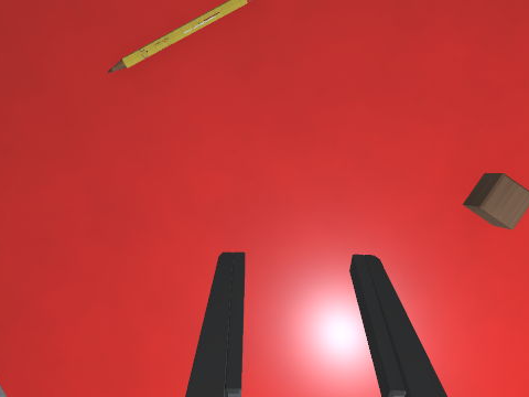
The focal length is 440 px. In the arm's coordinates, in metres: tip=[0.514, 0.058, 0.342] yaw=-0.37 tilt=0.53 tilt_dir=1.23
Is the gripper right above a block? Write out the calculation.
Block: pixel (499, 200)
Spot straight below the gripper: (269, 196)
Offset right in the picture ≈ 0.168 m
Offset up in the picture ≈ 0.002 m
Picture right, in the arm's axes = (cos(yaw), sin(yaw)) = (cos(-0.37), sin(-0.37)) = (0.932, -0.362)
Picture up, in the arm's axes = (-sin(yaw), cos(yaw)) = (0.362, 0.932)
Move = offset right × picture right + offset up × picture up = 0.168 × (0.932, -0.362) + 0.002 × (0.362, 0.932) = (0.157, -0.059) m
Target = tip + move = (0.514, 0.058) + (0.157, -0.059) = (0.671, -0.001) m
Distance to move = √(0.157² + (-0.059)²) = 0.168 m
Lined up (within 0.02 m)? 0.168 ≥ 0.02, so no
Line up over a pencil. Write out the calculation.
Pencil: pixel (179, 33)
Spot straight below the gripper: (269, 196)
Offset right in the picture ≈ -0.071 m
Offset up in the picture ≈ 0.123 m
Picture right, in the arm's axes = (cos(yaw), sin(yaw)) = (cos(-0.37), sin(-0.37)) = (0.932, -0.362)
Picture up, in the arm's axes = (-sin(yaw), cos(yaw)) = (0.362, 0.932)
Move = offset right × picture right + offset up × picture up = -0.071 × (0.932, -0.362) + 0.123 × (0.362, 0.932) = (-0.022, 0.140) m
Target = tip + move = (0.514, 0.058) + (-0.022, 0.140) = (0.492, 0.198) m
Distance to move = √((-0.022)² + 0.140²) = 0.142 m
Already lined up (within 0.02 m)? 0.142 ≥ 0.02, so no
